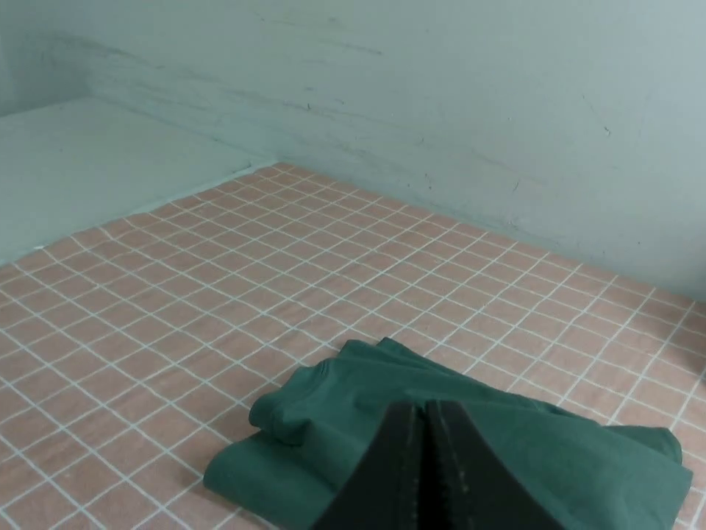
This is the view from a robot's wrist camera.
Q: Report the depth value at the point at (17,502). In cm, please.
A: 54.5 centimeters
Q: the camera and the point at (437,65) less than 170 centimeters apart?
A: yes
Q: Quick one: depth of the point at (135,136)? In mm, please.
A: 1328 millimeters
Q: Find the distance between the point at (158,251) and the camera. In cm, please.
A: 90.4 centimeters
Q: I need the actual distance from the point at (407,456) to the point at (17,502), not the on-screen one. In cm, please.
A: 55.1 centimeters
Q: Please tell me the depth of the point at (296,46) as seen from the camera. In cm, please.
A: 107.7 centimeters
